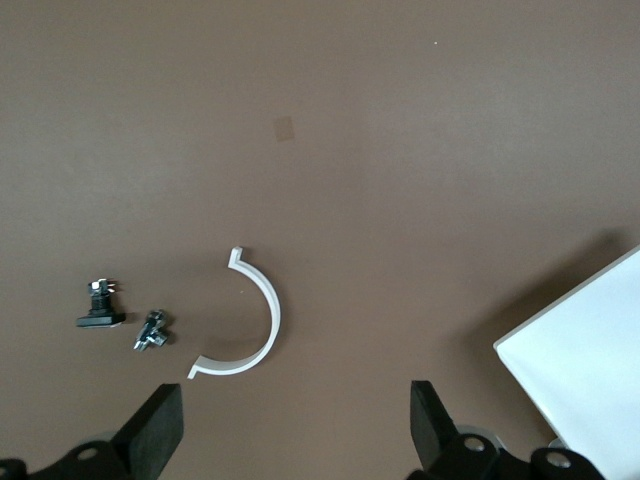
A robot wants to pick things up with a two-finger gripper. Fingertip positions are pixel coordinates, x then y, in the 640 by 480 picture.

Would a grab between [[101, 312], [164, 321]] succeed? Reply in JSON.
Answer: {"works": false, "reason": "finger_hits_object"}

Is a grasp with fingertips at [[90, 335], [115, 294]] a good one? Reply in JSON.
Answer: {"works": false, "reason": "slips"}

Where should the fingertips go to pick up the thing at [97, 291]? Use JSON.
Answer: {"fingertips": [[73, 310], [135, 316]]}

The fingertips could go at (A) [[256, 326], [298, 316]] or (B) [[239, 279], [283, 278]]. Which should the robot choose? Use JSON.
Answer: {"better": "A", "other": "off_balance"}

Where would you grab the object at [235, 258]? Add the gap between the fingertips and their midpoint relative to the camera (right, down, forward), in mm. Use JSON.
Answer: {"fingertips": [[262, 332], [282, 340]], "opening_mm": 29, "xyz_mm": [-69, 126, 530]}

